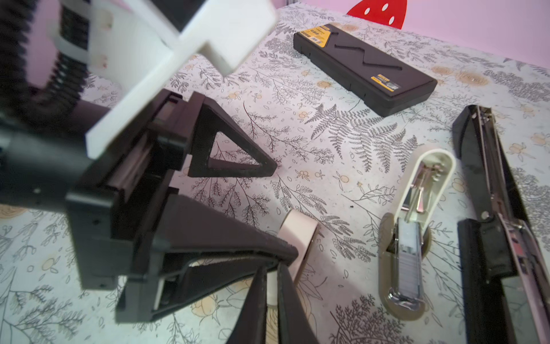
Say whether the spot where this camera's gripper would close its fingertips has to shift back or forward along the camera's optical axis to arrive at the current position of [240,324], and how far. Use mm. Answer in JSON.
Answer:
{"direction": "back", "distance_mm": 33}

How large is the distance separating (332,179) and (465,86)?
0.894ft

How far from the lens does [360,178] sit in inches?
7.94

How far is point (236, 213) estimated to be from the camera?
18.4cm

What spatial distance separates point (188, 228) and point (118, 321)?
0.207 ft

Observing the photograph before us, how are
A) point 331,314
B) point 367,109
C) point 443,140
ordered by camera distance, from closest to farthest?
1. point 331,314
2. point 443,140
3. point 367,109

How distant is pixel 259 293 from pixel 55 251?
0.215 meters

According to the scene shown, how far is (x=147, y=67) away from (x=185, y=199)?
5.3cm

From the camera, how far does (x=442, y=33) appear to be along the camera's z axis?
0.407 meters

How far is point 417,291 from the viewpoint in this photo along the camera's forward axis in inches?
5.00

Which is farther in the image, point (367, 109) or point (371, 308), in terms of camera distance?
point (367, 109)

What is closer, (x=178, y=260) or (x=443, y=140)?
(x=178, y=260)

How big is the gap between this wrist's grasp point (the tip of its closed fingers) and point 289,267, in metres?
0.028

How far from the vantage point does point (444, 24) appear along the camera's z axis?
39.9 centimetres

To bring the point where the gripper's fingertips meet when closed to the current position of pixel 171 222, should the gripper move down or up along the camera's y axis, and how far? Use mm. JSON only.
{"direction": "up", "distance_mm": 32}

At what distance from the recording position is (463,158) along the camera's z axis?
199 mm

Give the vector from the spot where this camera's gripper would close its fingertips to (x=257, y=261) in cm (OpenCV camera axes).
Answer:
(-0.7, 0.0, 1.7)

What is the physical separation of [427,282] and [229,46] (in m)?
0.194

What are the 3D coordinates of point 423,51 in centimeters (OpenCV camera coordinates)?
(28.6, -20.3, 36.2)

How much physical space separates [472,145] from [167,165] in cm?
27.2

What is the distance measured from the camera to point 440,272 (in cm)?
14.7

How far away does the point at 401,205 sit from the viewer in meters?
0.144

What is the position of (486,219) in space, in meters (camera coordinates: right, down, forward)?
(0.165, 0.038, 0.147)

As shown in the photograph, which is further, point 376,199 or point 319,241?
point 376,199

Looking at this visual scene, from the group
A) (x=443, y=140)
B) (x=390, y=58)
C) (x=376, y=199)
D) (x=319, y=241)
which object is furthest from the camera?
(x=390, y=58)

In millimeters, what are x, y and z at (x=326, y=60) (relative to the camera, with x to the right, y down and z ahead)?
(90, -163, 315)

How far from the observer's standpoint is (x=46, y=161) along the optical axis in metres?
0.079
